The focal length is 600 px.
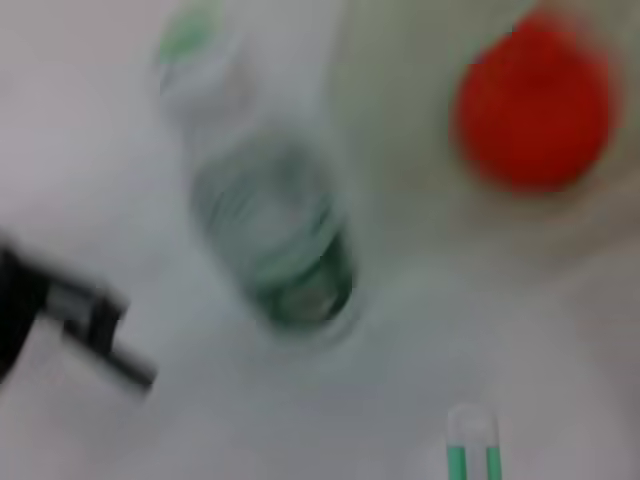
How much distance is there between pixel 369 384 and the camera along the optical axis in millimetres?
302

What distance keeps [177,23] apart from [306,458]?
0.320m

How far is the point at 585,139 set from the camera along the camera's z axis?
293mm

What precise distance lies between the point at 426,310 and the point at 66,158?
0.266m

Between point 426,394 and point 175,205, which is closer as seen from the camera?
point 426,394

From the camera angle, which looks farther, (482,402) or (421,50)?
(421,50)

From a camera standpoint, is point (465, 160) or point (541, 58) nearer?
point (541, 58)

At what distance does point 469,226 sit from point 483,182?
2.8 centimetres

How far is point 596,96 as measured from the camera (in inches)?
11.45

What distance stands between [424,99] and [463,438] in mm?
196

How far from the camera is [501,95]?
30.1cm

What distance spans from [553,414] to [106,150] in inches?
12.43

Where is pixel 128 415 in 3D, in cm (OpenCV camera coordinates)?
(-10.5, 9.2, 32.3)

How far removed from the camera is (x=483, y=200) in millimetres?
331

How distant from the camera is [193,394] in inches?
12.60

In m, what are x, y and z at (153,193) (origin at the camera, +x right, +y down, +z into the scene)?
(-0.110, -0.030, 0.385)

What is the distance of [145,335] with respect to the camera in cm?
34.2

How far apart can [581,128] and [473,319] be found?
106 mm

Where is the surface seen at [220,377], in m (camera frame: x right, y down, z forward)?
(-0.056, 0.072, 0.321)

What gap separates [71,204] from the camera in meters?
0.396

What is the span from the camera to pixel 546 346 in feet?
0.956

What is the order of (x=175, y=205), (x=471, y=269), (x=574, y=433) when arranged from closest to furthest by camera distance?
1. (x=574, y=433)
2. (x=471, y=269)
3. (x=175, y=205)

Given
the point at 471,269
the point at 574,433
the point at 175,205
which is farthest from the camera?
the point at 175,205
